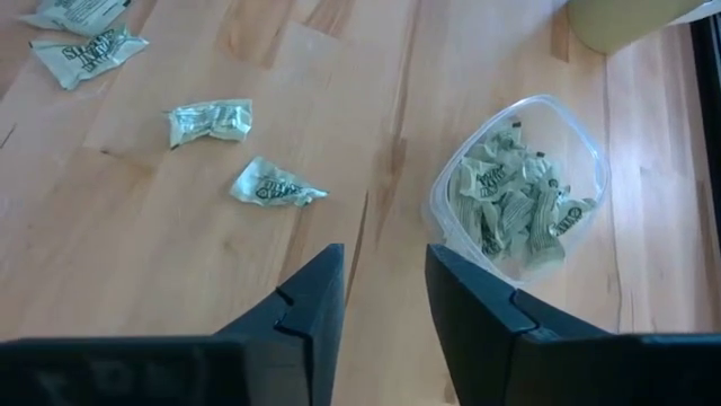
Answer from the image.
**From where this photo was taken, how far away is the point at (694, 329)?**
31.6 centimetres

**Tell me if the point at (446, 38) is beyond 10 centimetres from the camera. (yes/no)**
yes

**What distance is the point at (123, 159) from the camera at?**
21.6 centimetres

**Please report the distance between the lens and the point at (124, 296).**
19.9 centimetres

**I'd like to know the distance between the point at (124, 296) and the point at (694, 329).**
43.9 centimetres

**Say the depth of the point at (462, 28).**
32.9 centimetres

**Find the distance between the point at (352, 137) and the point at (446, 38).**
13.7 centimetres

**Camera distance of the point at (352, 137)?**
26.6 centimetres

